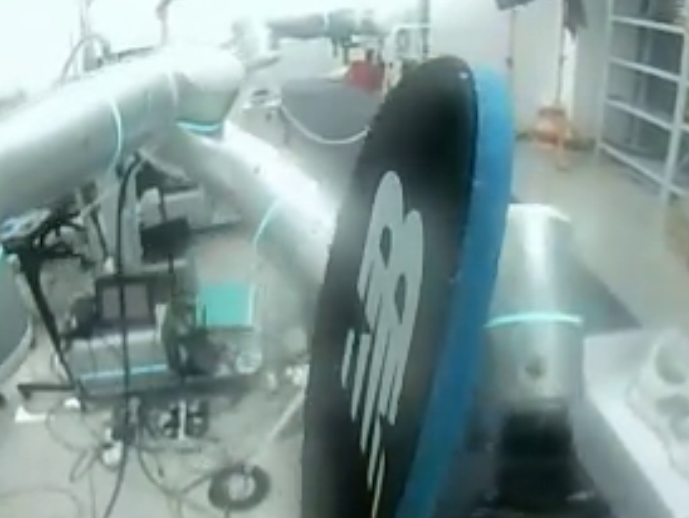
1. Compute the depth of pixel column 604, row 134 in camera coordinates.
4.82 m
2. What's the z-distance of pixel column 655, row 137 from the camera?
4.19 m
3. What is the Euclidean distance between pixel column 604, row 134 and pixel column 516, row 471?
5.25 m
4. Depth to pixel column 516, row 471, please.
0.42 m
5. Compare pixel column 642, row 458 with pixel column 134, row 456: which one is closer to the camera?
Pixel column 642, row 458
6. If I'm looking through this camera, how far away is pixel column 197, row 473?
1.64 m
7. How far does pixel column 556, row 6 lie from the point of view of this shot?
4.27 m
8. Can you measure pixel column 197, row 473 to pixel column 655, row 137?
4.58 m
